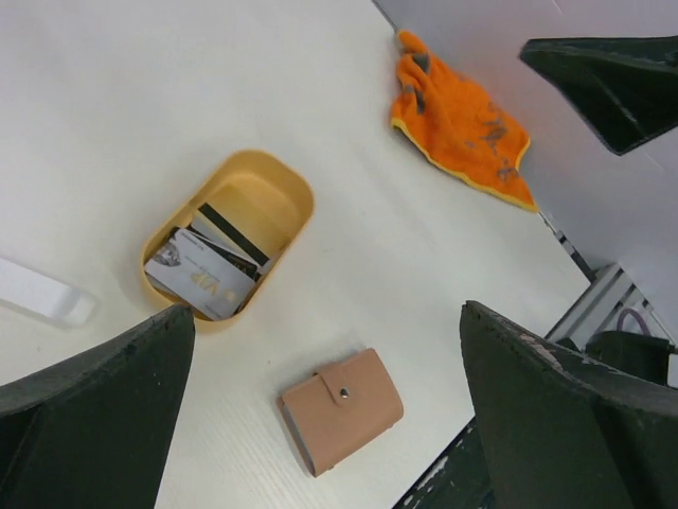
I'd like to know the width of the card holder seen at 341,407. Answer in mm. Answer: 76 millimetres
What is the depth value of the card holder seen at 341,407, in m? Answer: 0.411 metres
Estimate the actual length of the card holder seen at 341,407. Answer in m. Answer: 0.109 metres
